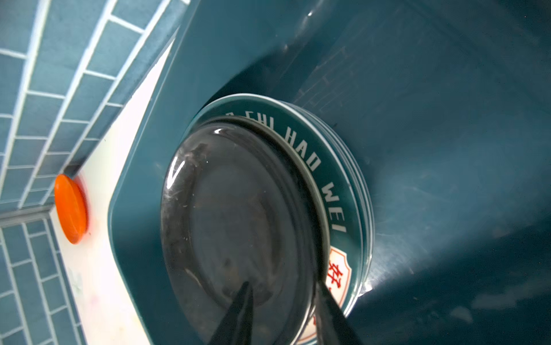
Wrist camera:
> Find how much the lettered plate at (330,179) is above or below the end effector axis, per the wrist camera. (Unit: cm)
Up: 3.8 cm.
> Project the fingertip-to-lettered plate at (330,179) vector onto the approach axis: how long is it (cm)?
About 3.8 cm.
> Determine the left-right offset of the lettered plate at (330,179) from the fingertips. (Unit: cm)
Right: 3.1 cm.
> whats the distance gripper tips -> the black plate at (239,214)
(Unit: cm)
About 4.6 cm.
